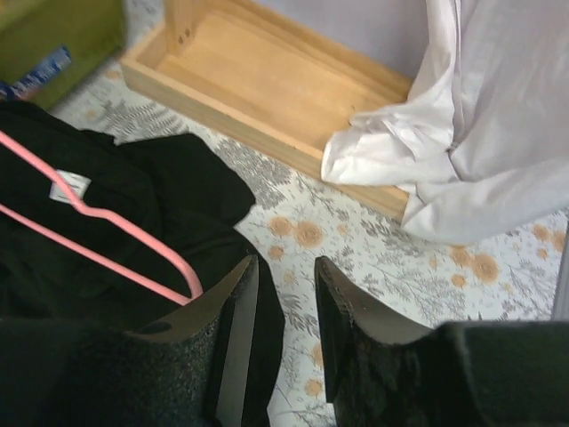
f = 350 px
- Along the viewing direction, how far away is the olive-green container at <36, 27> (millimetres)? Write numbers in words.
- Three hundred seventy-seven millimetres.
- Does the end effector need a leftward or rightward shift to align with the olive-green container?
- Left.
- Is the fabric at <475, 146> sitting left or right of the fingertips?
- Right.
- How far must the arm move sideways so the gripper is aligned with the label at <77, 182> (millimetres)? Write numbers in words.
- Two hundred thirty-two millimetres to the left.
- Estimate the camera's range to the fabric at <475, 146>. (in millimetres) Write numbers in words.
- Four hundred sixty millimetres.
